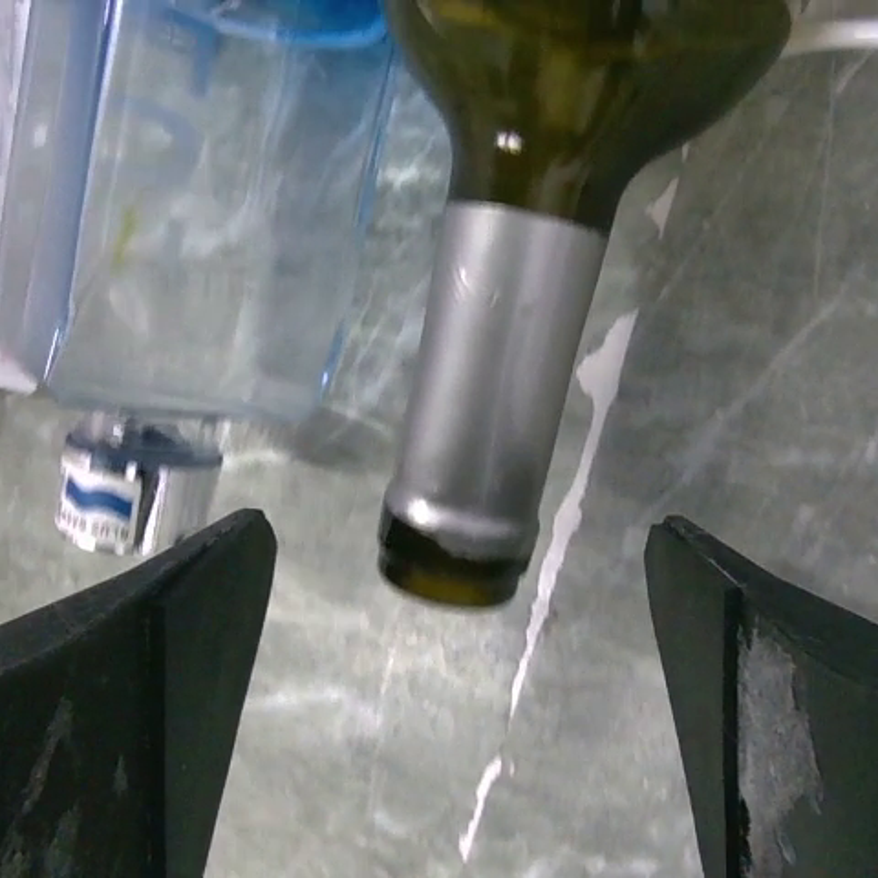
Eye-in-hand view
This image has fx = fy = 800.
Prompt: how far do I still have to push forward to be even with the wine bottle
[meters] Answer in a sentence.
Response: The remaining forward travel before the fingers are even with the wine bottle is 0.036 meters.

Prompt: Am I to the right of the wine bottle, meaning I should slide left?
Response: No.

